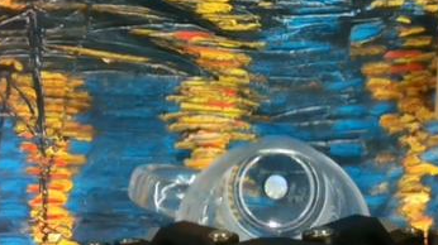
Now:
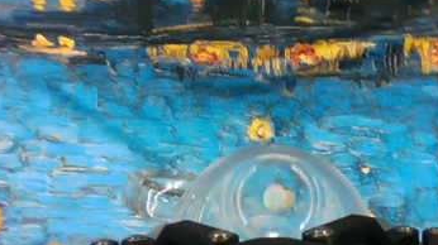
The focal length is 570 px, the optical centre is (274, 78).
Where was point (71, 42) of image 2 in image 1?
out of view
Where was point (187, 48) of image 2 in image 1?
out of view
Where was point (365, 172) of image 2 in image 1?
out of view
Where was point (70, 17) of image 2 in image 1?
out of view
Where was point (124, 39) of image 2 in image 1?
out of view
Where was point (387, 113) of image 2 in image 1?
out of view
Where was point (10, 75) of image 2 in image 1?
out of view
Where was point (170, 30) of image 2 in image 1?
out of view
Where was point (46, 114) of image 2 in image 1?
out of view
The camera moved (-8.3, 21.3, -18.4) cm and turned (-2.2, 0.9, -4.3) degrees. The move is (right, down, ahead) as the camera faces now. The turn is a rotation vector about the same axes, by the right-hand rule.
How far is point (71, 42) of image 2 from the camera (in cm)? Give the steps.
Match in image 1: out of view, so can't triangulate
Depth by eye: about 58.1 cm
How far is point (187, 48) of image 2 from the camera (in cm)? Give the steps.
Match in image 1: out of view, so can't triangulate
Depth by eye: about 58.0 cm
